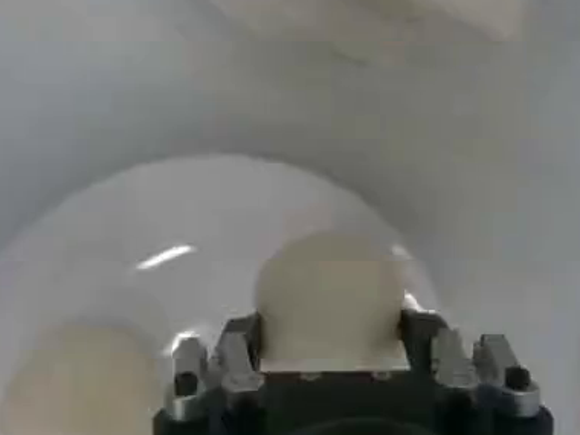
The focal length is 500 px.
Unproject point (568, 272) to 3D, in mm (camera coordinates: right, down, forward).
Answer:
(216, 42, 375)

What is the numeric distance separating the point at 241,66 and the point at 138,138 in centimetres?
7.6

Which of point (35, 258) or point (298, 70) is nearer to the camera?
point (35, 258)

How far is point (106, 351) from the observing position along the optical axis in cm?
28.3

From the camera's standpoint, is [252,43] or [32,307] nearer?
[32,307]

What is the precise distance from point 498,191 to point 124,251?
0.26 m

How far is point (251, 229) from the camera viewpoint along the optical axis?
0.972ft

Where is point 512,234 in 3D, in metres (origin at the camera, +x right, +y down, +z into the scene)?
(0.164, 0.012, 0.360)

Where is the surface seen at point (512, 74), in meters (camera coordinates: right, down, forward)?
(0.165, -0.106, 0.359)

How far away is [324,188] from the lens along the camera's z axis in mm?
302

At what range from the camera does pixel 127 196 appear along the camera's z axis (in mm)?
275

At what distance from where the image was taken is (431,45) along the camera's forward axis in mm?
339

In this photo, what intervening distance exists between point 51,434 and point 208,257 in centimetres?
12.7

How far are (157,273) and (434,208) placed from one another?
0.19m

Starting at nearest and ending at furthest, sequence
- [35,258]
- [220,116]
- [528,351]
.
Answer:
[35,258]
[220,116]
[528,351]

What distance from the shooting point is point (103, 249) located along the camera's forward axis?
10.92 inches

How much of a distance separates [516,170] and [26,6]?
0.33m

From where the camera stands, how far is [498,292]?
0.36 metres

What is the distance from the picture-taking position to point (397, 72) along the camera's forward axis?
1.093ft

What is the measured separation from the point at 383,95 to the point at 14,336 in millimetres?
261

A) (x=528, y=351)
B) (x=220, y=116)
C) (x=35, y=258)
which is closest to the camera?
(x=35, y=258)

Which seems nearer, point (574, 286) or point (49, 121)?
point (49, 121)

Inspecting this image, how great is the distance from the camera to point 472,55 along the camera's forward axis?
34.9 centimetres
